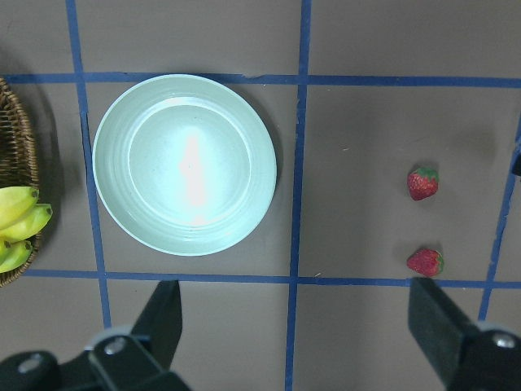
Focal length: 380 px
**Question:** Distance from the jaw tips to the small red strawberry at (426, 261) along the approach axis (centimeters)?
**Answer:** About 26.7 centimetres

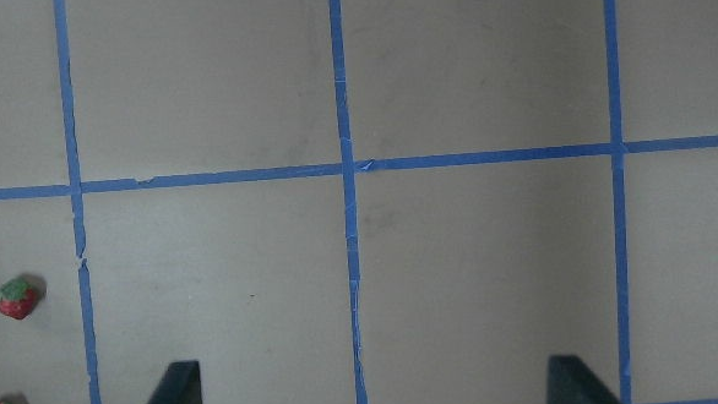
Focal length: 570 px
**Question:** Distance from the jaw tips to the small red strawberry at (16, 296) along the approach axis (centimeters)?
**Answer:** About 32.4 centimetres

